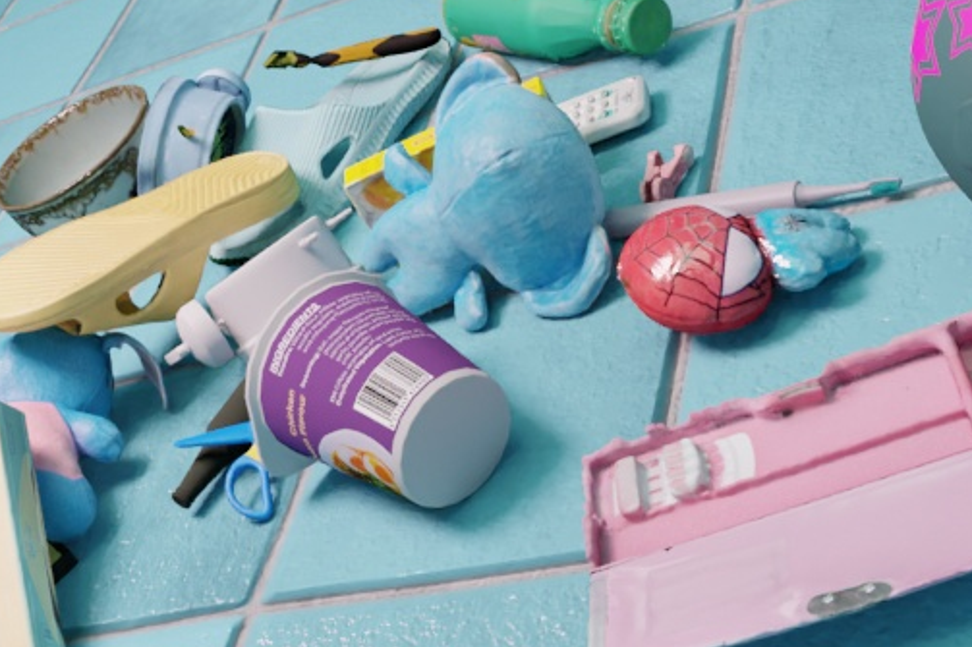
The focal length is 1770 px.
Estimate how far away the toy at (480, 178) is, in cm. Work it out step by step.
Edge pixels: (480, 51), (479, 331)
True span ≈ 18.1 cm
Span in pixels = √((480 − 479)² + (331 − 51)²) = 280 px
Depth = focal length × true span ÷ span in pixels = 1770 × 18.1 ÷ 280 = 114.4 cm
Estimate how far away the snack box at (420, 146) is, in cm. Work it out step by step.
Edge pixels: (353, 207), (538, 75)
True span ≈ 15.6 cm
Span in pixels = √((538 − 353)² + (207 − 75)²) = 227 px
Depth = focal length × true span ÷ span in pixels = 1770 × 15.6 ÷ 227 = 121.6 cm
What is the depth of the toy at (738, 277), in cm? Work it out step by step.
Edge pixels: (620, 250), (858, 259)
True span ≈ 13.4 cm
Span in pixels = √((858 − 620)² + (259 − 250)²) = 238 px
Depth = focal length × true span ÷ span in pixels = 1770 × 13.4 ÷ 238 = 99.7 cm
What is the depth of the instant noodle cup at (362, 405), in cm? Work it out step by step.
Edge pixels: (246, 398), (508, 398)
True span ≈ 15.3 cm
Span in pixels = 508 − 246 = 262 px
Depth = focal length × true span ÷ span in pixels = 1770 × 15.3 ÷ 262 = 103.4 cm
